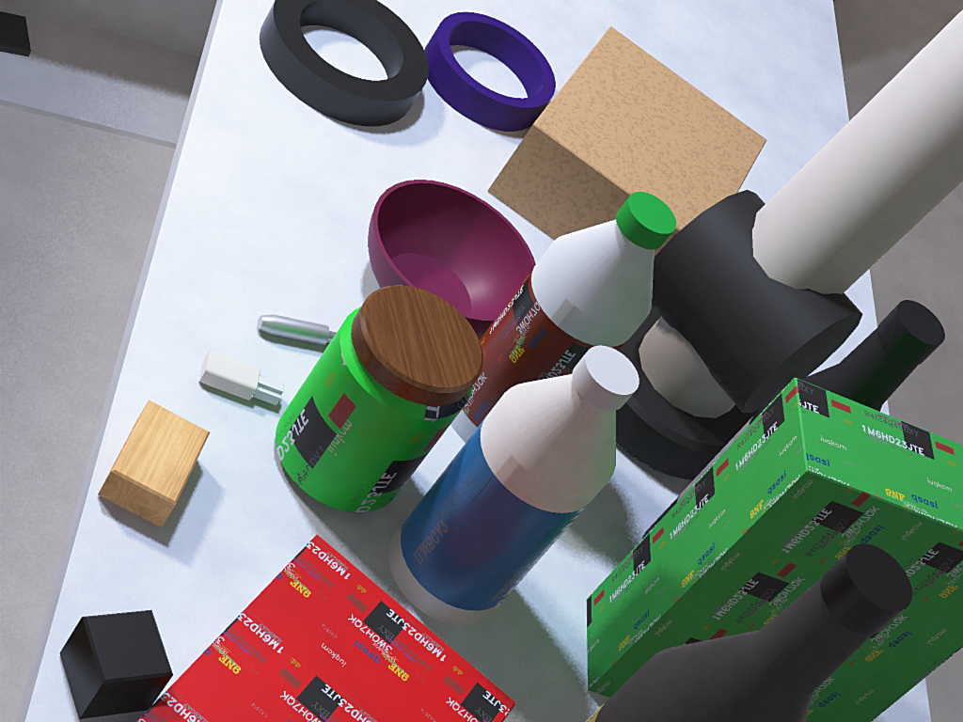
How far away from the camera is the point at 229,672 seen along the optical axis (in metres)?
0.880

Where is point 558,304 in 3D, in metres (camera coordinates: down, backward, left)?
(-0.031, -1.008, -0.042)

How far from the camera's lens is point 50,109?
2.196 metres

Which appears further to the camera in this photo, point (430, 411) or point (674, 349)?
point (674, 349)

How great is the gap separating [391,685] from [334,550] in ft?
0.263

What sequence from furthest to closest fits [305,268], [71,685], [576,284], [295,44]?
1. [295,44]
2. [305,268]
3. [576,284]
4. [71,685]

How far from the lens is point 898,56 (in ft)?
10.990

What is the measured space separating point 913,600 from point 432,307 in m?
0.288

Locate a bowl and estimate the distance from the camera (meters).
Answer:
[448, 248], 1.171 meters

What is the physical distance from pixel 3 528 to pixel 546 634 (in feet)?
3.052

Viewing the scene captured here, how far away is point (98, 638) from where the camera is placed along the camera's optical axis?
0.839 metres

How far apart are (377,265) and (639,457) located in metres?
0.201

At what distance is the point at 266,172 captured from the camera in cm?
115.3

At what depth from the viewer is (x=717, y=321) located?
3.561 ft

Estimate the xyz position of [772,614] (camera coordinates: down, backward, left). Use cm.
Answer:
(13.0, -95.4, -14.9)

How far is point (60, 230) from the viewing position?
2.092m

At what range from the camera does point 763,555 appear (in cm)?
91.9

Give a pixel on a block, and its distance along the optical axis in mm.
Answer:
[154, 463], 935 mm

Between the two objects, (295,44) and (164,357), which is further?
(295,44)
